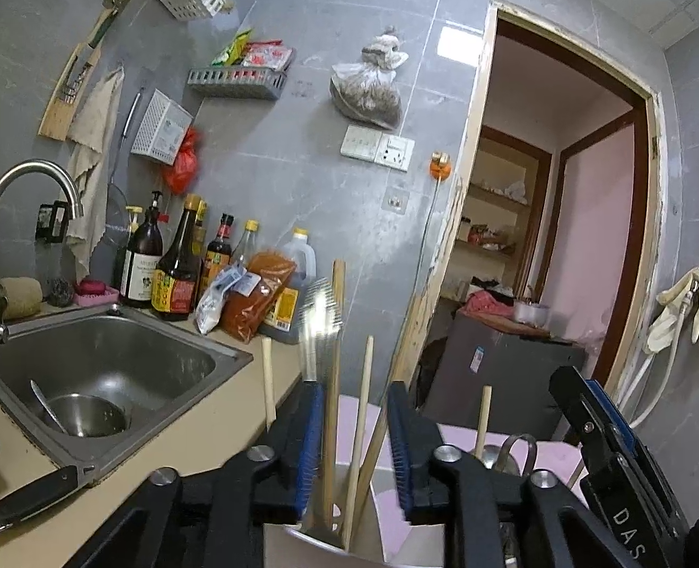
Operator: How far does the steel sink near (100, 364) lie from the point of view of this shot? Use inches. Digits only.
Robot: 19.4
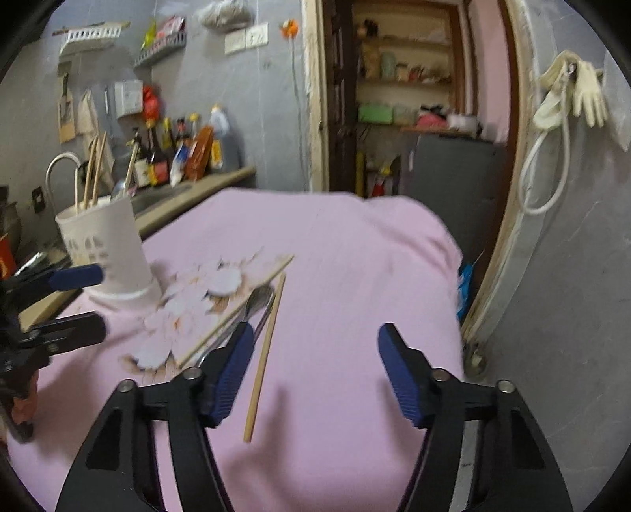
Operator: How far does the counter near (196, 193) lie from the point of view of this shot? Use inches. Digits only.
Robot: 23.4
